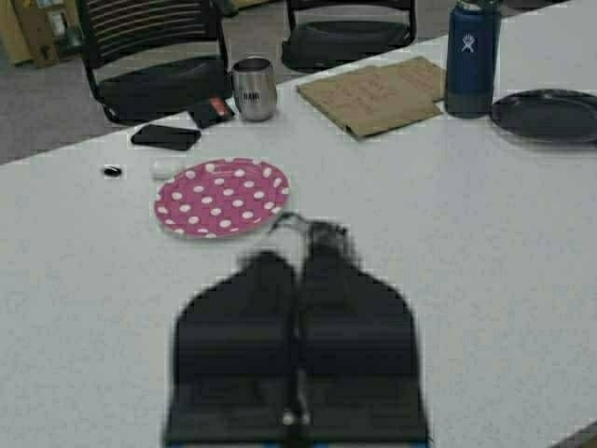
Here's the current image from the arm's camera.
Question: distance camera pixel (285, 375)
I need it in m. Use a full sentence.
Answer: Pixel (285, 375) has a depth from the camera of 0.107 meters.

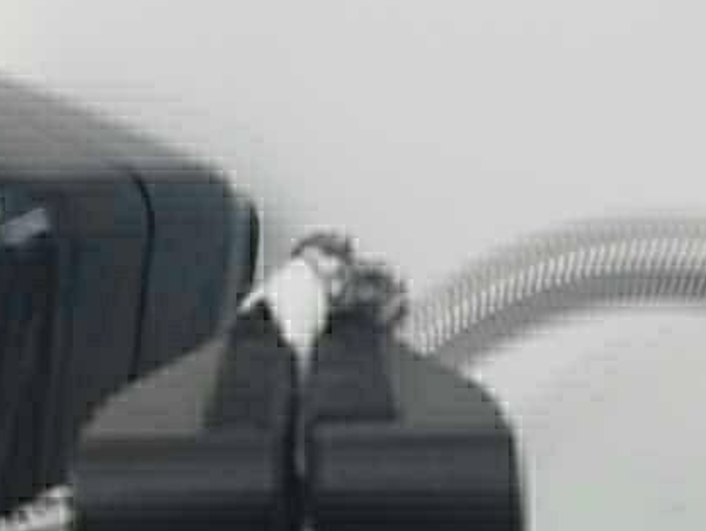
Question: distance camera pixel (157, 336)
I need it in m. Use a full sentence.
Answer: Pixel (157, 336) has a depth from the camera of 0.522 meters.

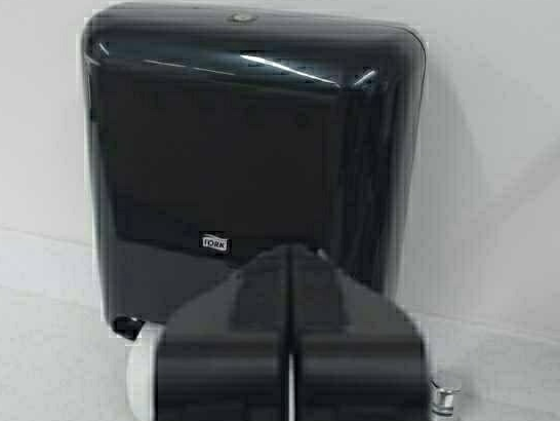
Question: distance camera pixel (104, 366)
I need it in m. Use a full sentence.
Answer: Pixel (104, 366) has a depth from the camera of 0.822 meters.

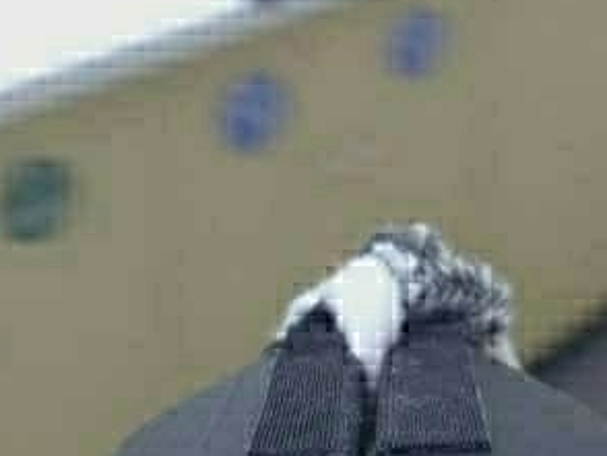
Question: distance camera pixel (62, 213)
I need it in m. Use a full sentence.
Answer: Pixel (62, 213) has a depth from the camera of 1.307 meters.

